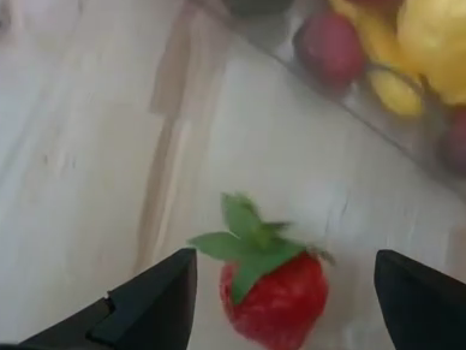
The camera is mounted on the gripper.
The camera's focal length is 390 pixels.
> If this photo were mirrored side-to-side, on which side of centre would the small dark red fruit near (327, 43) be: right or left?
left
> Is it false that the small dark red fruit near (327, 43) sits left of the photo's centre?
yes
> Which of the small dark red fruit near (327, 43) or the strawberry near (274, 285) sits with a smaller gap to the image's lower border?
the strawberry
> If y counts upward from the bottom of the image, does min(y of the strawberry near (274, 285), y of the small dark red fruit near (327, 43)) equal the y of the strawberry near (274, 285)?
yes
